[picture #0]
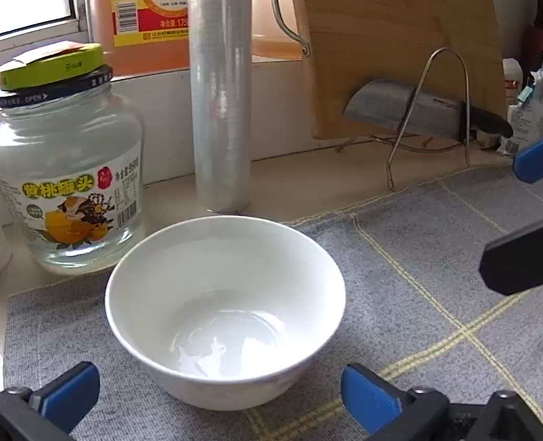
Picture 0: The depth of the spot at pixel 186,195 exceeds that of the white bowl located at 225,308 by 12.7 cm.
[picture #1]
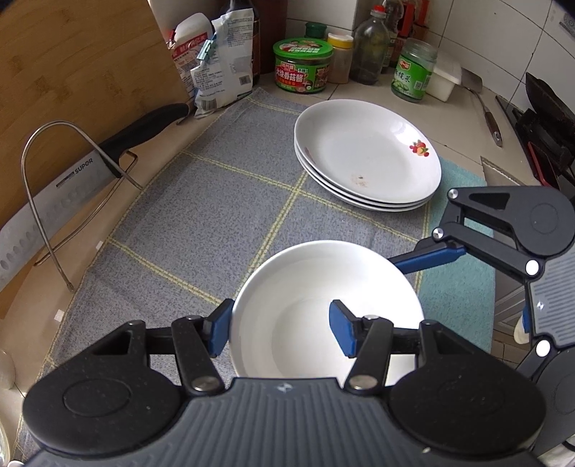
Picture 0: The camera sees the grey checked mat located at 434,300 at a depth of 24.8 cm.
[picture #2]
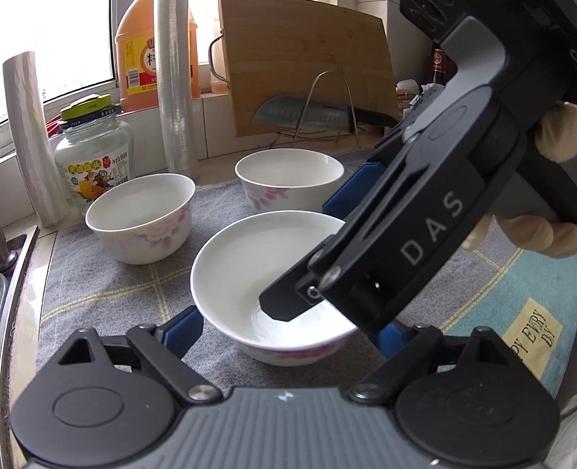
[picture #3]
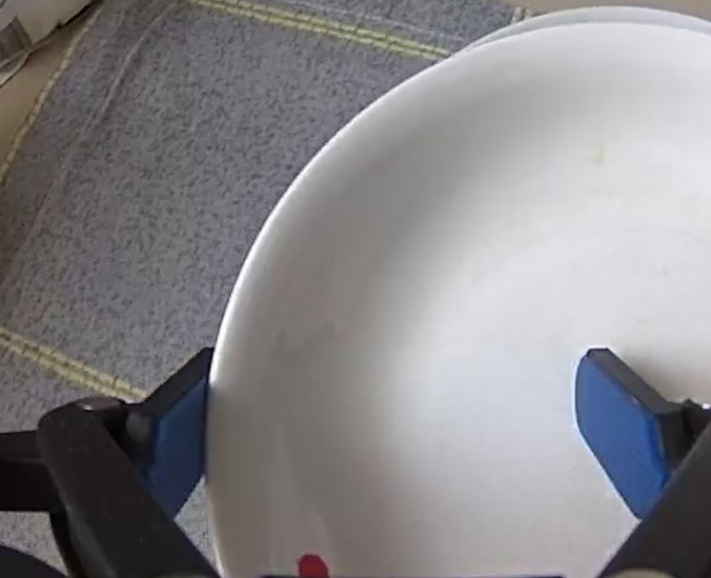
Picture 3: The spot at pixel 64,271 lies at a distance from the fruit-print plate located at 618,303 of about 17.9 cm.
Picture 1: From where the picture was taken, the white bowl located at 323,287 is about 17.2 cm away.
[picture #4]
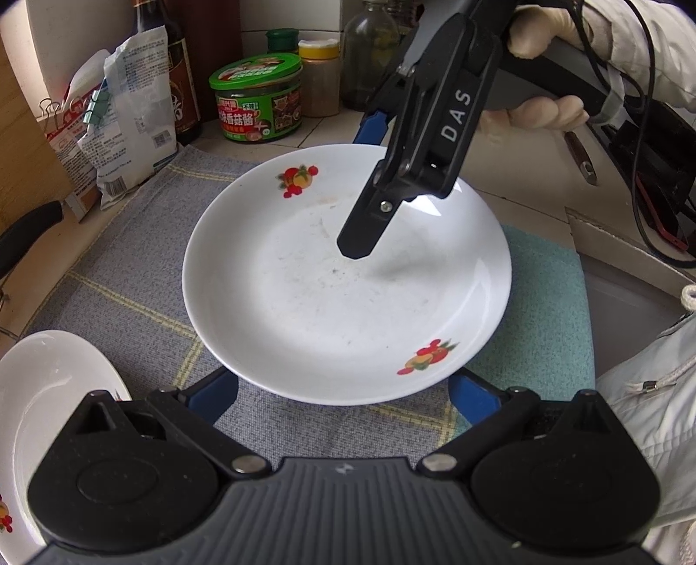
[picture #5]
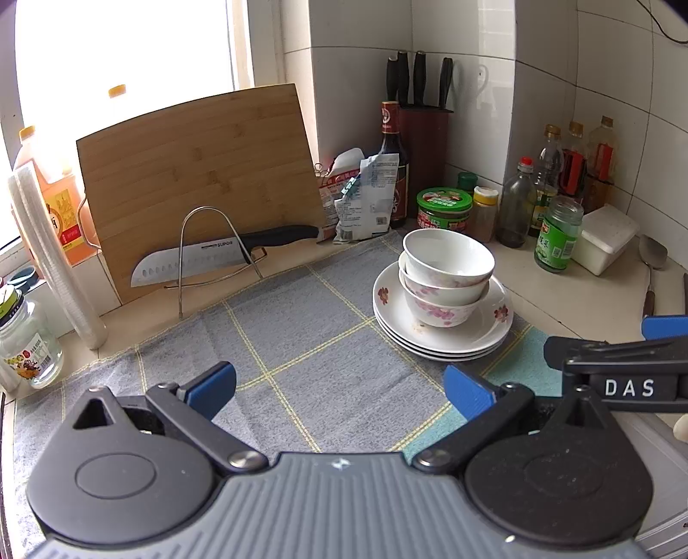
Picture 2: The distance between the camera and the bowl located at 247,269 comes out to 18.4 cm.
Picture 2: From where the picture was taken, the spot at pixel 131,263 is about 21.8 cm away.
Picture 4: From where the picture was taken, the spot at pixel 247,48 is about 35.2 cm away.
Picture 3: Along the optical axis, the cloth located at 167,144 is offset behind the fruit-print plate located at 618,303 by 10.6 cm.
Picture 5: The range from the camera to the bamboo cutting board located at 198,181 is 41.1 cm.
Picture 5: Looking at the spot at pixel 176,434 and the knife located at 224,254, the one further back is the knife located at 224,254.
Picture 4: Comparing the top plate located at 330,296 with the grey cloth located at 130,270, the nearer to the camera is the top plate.
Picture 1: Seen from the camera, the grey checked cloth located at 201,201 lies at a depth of 28.4 cm.
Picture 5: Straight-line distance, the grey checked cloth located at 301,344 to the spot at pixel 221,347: 10.7 cm.
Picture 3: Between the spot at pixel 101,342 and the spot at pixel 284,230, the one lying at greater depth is the spot at pixel 101,342.
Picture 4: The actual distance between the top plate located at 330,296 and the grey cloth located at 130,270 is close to 16.7 cm.
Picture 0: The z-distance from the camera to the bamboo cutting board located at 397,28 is 35.0 cm.
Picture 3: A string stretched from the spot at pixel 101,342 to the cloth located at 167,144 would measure 7.2 cm.
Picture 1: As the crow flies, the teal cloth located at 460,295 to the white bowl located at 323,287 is 18.3 cm.
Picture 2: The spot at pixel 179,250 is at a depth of 25.1 cm.
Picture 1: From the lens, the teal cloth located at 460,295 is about 24.4 cm away.
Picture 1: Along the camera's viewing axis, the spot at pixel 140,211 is 27.0 cm out.
